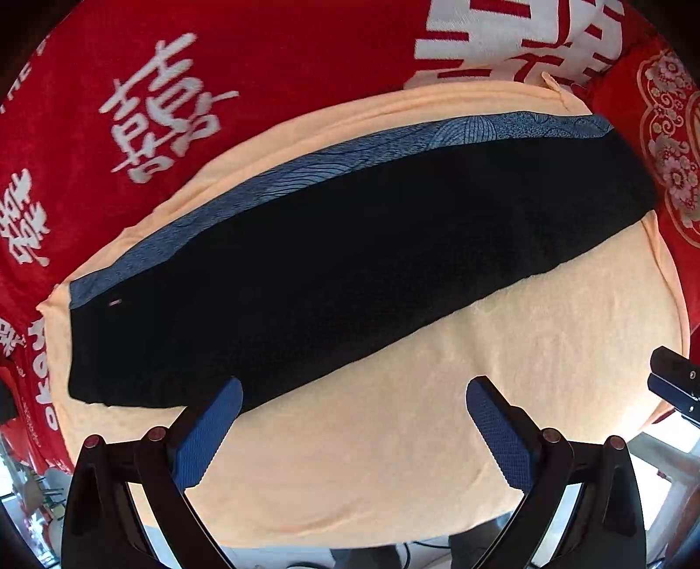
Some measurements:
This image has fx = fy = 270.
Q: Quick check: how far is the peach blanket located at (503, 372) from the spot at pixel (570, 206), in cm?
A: 16.4 cm
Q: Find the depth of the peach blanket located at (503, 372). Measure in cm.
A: 18.3 cm
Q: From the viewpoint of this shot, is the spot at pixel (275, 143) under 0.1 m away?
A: No
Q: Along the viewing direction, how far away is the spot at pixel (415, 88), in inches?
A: 8.9 in
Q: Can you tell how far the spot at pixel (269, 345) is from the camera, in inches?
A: 8.2 in
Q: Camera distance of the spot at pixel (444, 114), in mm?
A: 221 mm
